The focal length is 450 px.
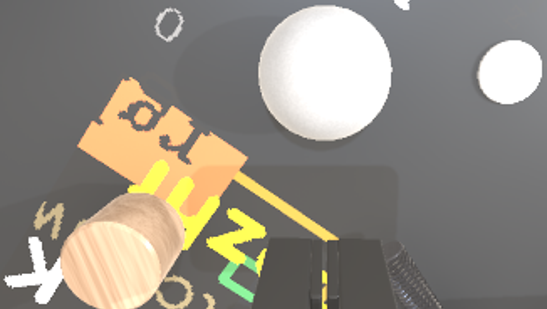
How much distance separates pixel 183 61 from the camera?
158 millimetres

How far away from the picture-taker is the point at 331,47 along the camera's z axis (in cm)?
11.5

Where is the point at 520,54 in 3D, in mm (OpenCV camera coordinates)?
(84, -34, 143)

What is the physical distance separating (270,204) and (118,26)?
0.081 metres

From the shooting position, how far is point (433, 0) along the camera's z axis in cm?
14.4

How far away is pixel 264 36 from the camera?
0.503ft

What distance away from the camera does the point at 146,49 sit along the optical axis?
0.159 m

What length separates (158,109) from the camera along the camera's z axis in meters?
0.164

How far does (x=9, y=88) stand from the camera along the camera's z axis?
0.167 meters

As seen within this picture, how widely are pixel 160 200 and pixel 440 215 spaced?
0.105 m

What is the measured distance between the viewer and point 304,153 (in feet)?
0.532

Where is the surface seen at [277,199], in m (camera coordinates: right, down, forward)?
(0.002, 0.017, 0.168)
